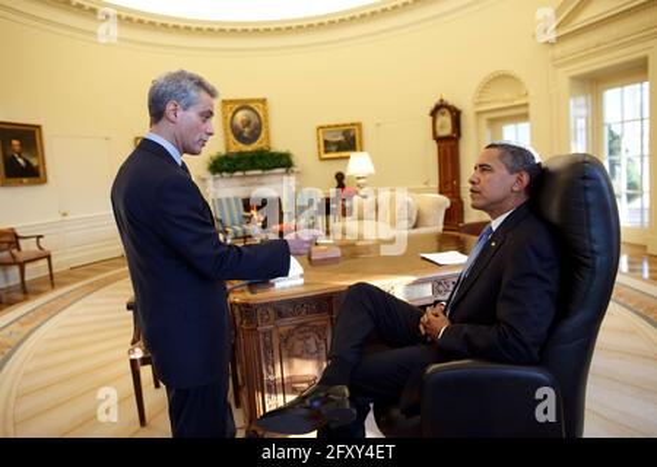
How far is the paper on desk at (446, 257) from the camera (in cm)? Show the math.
Opposite edges: (421, 257), (468, 256)
Physical size ≈ 30.1 cm
Size in pixels = sqrt((468 - 421)^2 + (257 - 256)^2) = 47 px
Focal length ≈ 460 px
Depth = focal length * physical size / size in pixels = 460 * 30.1 / 47 = 294.6 cm
